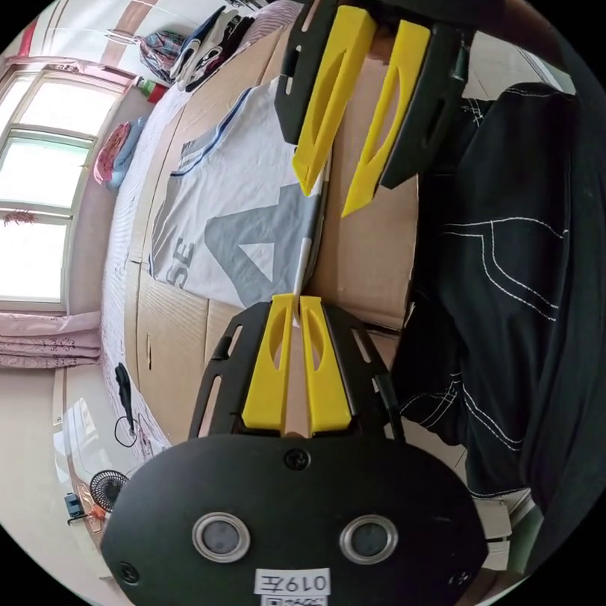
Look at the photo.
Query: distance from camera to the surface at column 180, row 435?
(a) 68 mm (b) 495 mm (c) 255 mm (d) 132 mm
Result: (b)
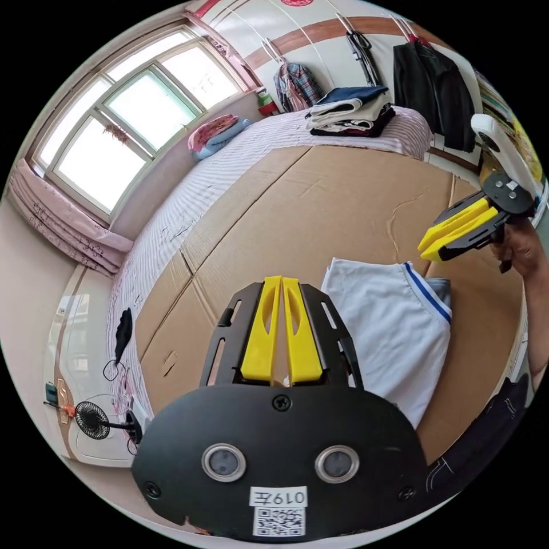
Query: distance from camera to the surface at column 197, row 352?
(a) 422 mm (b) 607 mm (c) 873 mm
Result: (a)
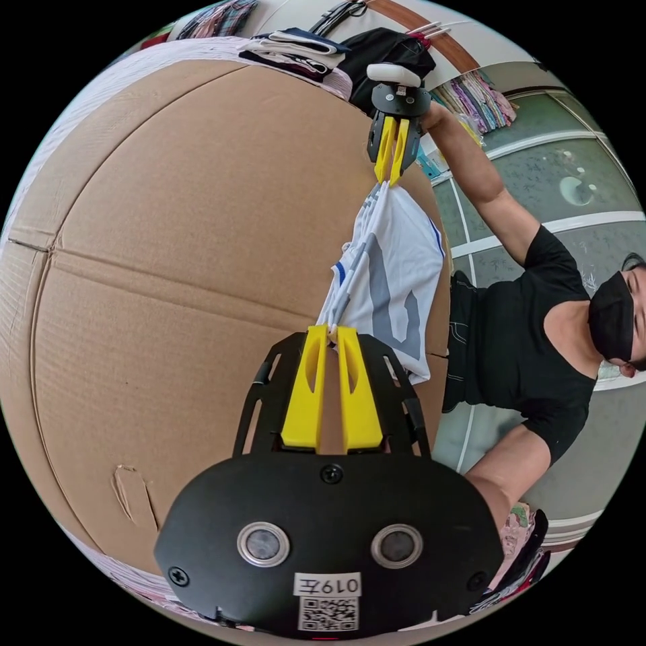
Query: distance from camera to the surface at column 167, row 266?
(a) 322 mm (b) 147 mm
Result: (b)
